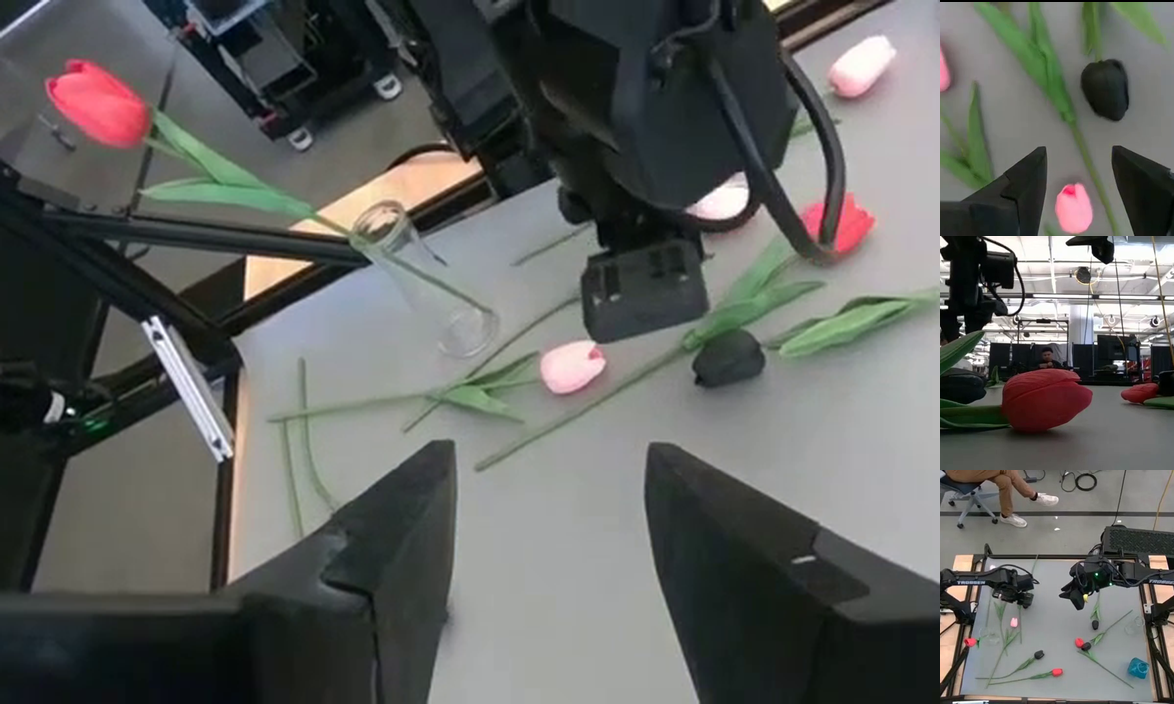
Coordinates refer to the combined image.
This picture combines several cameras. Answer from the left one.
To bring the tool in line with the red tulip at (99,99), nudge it left.
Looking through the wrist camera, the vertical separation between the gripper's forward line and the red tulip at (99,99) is 6.6 cm up.
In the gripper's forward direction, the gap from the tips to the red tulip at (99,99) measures 25.6 cm.
